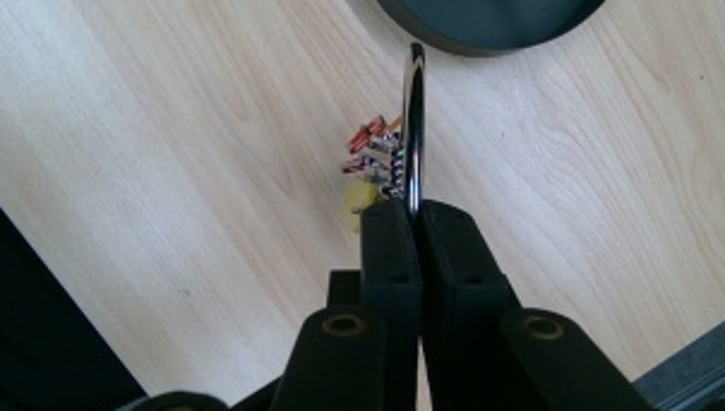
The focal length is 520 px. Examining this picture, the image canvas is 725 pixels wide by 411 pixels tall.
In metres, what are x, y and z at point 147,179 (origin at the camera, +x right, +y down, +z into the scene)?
(-0.117, -0.014, 0.287)

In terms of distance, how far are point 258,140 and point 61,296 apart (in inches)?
7.33

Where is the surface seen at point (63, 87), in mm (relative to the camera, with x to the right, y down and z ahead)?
(-156, -61, 276)

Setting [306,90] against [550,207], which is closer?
[306,90]

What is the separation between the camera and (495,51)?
275 mm

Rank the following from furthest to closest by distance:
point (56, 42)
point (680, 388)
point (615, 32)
1. point (680, 388)
2. point (615, 32)
3. point (56, 42)

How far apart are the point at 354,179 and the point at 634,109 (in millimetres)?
180

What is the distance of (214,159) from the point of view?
29.1cm

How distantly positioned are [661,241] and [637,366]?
0.285 feet

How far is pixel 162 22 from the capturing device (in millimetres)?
278

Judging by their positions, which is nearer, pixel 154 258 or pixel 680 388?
pixel 154 258

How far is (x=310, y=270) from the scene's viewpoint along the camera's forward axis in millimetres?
306

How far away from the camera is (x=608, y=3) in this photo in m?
0.309

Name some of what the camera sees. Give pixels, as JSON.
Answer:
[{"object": "coloured tags", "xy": [375, 159]}, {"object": "ring", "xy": [414, 128]}]

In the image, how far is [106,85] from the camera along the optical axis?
10.96 inches

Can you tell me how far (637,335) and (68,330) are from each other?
389 mm

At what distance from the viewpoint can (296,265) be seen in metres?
0.305

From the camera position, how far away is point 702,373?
1.145 metres
